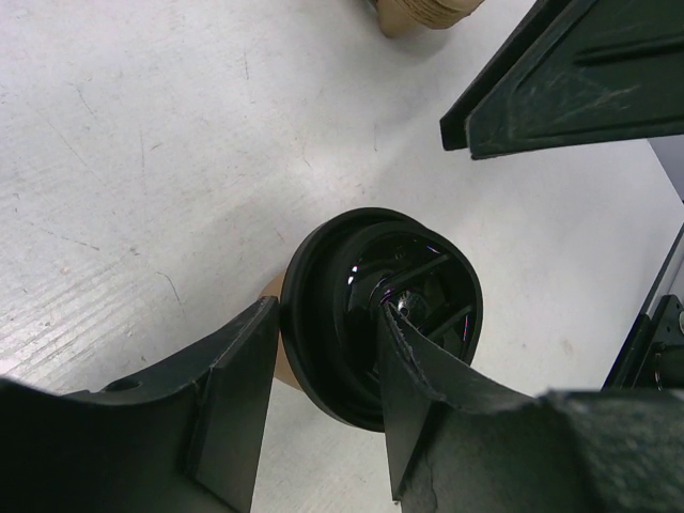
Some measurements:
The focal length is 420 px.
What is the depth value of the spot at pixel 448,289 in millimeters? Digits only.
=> 174
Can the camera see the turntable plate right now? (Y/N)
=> N
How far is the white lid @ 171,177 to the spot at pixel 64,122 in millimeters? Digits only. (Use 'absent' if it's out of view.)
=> absent
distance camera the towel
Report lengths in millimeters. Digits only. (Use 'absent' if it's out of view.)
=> absent
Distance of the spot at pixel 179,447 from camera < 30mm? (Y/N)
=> N
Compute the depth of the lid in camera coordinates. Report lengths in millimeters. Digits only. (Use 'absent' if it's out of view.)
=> 152
